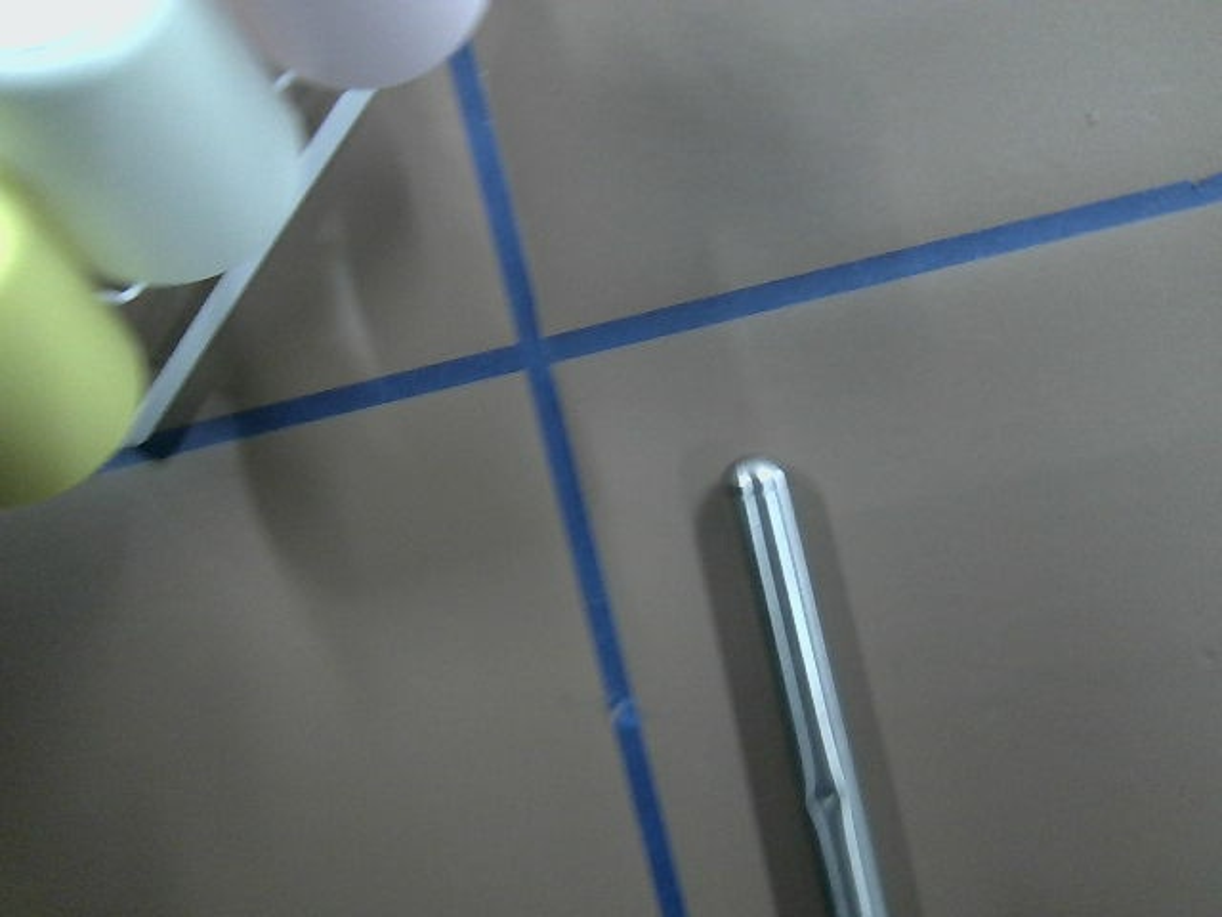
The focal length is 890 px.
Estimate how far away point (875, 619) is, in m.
0.318
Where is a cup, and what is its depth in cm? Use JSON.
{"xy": [146, 125], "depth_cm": 19.2}
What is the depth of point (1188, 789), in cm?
31.5
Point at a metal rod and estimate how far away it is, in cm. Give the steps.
Position in the image: (757, 478)
Edge pixels: (786, 694), (834, 683)
Size in pixels = √((834 - 786)² + (694 - 683)²) = 49 px
Actual size ≈ 1.8 cm
Distance from the camera = focal length × actual size / size in pixels = 890 × 1.8 / 49 = 32.7 cm
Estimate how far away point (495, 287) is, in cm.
32.1
